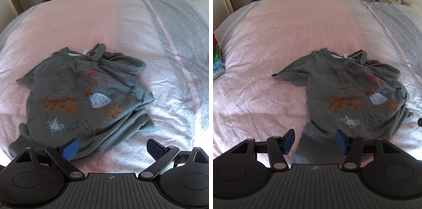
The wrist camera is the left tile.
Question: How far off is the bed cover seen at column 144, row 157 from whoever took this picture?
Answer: ~27.5cm

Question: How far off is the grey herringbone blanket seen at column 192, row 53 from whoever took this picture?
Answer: ~39.4cm

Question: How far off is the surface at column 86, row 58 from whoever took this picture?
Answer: ~42.6cm

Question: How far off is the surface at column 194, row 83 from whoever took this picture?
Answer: ~31.7cm

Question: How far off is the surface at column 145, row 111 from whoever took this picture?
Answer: ~31.3cm

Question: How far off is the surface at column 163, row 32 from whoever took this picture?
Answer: ~47.3cm

